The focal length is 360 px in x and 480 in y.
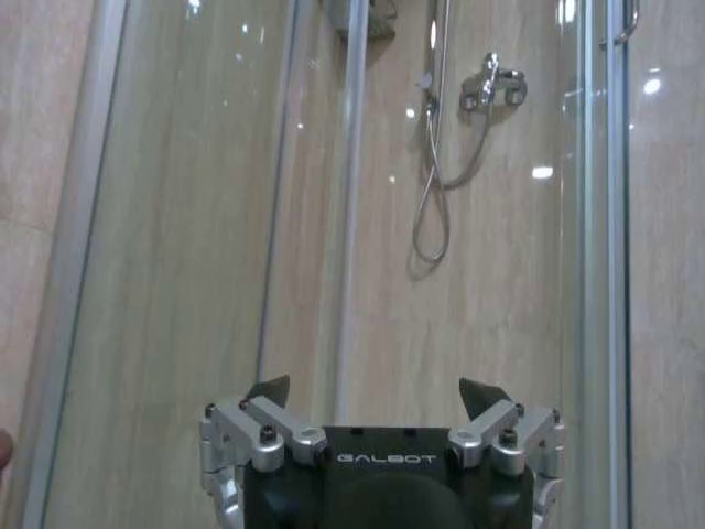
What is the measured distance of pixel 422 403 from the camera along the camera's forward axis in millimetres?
1087

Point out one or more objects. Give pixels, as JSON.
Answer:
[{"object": "glass shower door", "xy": [331, 198]}]

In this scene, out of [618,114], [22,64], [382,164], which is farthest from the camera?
[382,164]

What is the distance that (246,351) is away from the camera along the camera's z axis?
91.0 cm

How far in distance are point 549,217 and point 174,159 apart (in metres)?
0.99

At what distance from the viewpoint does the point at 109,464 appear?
547 mm

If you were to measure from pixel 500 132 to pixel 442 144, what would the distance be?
18.4cm

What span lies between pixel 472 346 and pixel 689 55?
0.83 meters

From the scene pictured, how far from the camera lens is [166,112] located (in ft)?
1.95

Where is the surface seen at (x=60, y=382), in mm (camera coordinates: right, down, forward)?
(-426, 125, 511)

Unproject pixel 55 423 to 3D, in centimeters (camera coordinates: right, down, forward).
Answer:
(-42.6, 16.6, 50.4)

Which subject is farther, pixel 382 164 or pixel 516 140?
pixel 382 164

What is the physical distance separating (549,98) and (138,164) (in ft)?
3.67

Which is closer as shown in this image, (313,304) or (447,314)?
(447,314)

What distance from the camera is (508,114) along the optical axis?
114.4 centimetres

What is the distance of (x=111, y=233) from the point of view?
567 millimetres

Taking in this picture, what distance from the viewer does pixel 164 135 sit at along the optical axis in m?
0.59

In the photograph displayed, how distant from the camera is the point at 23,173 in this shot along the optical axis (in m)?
0.51
